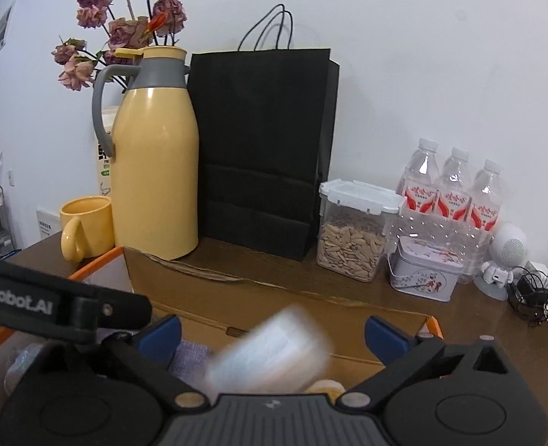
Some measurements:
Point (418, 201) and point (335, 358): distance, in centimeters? About 30 cm, straight-line.
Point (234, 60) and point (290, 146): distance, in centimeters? About 18 cm, straight-line.
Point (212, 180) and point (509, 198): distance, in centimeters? About 55 cm, straight-line.
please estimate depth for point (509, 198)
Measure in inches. Approximately 15 in.
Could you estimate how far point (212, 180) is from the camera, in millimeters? Roughly 470 mm from the viewpoint.
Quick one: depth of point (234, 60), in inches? Looks like 16 in.
